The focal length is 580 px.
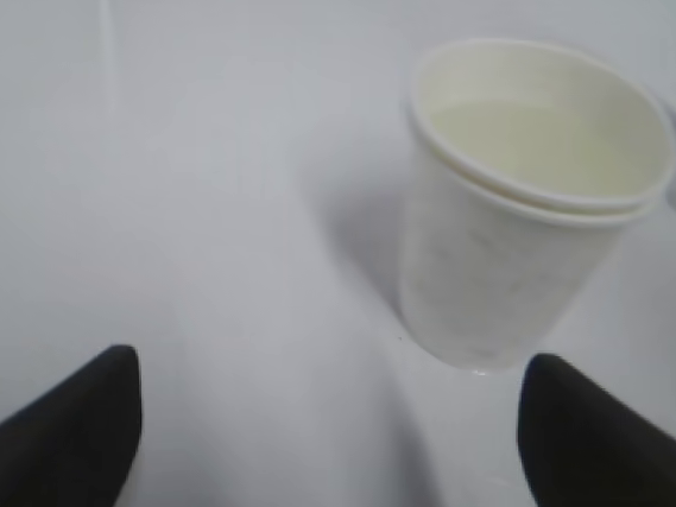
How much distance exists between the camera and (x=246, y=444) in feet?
0.547

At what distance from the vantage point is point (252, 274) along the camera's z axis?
21.1 centimetres

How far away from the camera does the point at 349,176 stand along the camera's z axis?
0.256 metres

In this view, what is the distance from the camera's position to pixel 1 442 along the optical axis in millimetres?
82

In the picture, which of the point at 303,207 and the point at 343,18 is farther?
the point at 343,18

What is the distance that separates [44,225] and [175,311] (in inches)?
2.68

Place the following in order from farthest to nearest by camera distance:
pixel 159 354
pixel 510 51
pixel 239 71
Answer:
pixel 239 71 → pixel 159 354 → pixel 510 51

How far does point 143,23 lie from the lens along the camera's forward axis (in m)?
0.343

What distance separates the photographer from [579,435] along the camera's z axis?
98 millimetres

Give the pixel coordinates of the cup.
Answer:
[532, 195]

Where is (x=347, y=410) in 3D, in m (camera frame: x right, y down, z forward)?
(0.003, 0.046, 0.177)

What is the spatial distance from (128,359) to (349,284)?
4.30 inches

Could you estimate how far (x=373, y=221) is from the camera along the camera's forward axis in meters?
0.236

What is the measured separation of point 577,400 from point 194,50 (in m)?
0.291

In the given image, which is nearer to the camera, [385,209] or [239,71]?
[385,209]

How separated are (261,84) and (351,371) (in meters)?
0.178

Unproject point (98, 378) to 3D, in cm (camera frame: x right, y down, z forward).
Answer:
(-4.1, 2.1, 10.1)

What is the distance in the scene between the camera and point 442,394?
0.183 meters
